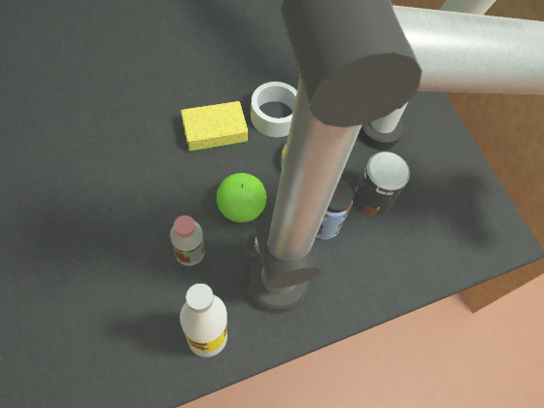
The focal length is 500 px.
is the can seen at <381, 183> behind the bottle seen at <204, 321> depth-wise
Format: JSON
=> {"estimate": true}
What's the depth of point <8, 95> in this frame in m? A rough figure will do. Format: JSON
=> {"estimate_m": 0.95}
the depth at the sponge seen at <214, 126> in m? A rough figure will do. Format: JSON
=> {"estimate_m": 0.91}
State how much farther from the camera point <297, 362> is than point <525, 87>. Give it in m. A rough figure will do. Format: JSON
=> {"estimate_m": 1.01}
